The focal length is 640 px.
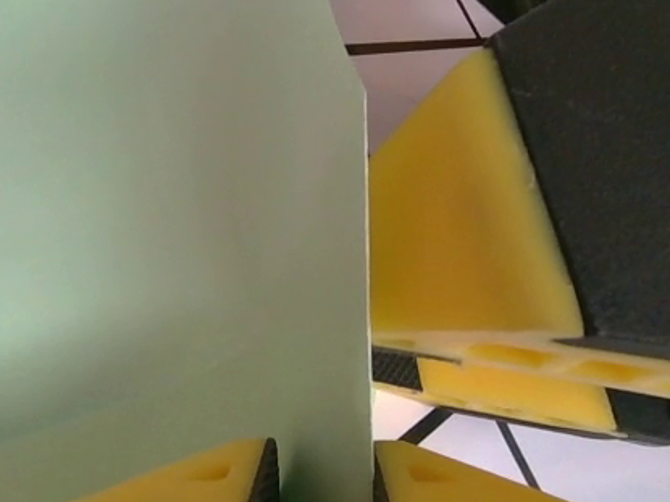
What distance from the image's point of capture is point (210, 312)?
0.12 meters

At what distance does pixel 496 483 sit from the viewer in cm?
7.8

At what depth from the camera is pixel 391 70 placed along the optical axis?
0.656ft

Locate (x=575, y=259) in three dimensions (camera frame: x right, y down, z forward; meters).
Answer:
(0.024, 0.001, 0.064)

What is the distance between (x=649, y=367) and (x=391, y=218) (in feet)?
0.11

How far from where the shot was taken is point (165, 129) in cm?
13.3

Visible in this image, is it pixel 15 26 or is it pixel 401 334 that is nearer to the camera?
pixel 401 334

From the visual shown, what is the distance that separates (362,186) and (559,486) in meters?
0.13

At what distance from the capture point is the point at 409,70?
0.21 m

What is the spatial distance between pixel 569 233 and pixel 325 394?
39 millimetres

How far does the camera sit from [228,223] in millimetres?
125

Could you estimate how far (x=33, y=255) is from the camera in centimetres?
10.6

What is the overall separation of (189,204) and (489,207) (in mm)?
76

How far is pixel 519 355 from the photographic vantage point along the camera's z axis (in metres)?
0.08

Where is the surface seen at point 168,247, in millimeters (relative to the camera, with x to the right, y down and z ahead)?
(-32, -1, 123)

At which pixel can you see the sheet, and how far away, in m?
(138, 168), 0.126 m

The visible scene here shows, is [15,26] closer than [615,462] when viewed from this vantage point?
Yes

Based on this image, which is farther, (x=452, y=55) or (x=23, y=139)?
(x=452, y=55)
